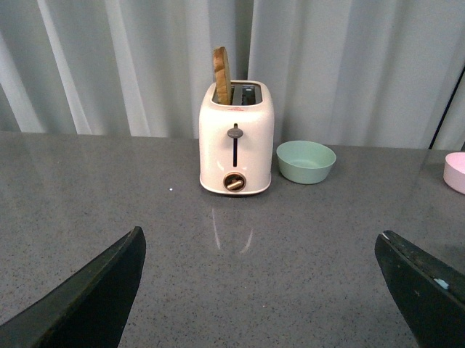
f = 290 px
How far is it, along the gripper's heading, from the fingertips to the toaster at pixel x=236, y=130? Along where the gripper points, the separation between its tips and the toaster at pixel x=236, y=130 is 342 mm.
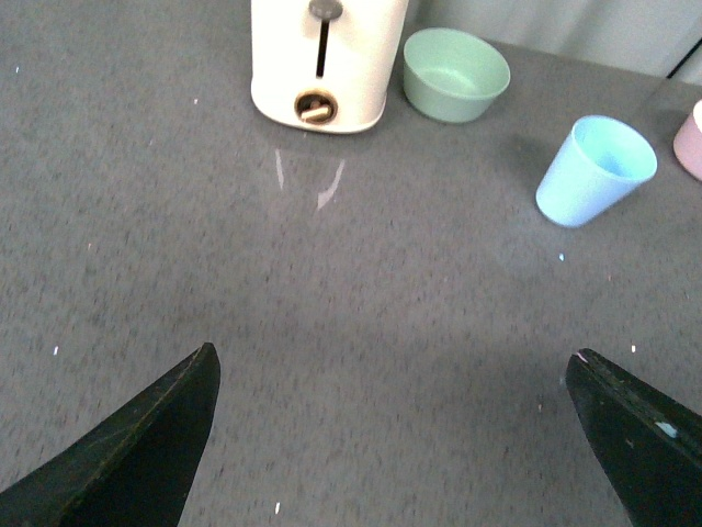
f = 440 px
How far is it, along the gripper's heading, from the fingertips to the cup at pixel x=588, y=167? Along where the gripper points, the separation between its tips and the cup at pixel x=588, y=167 is 276 mm.
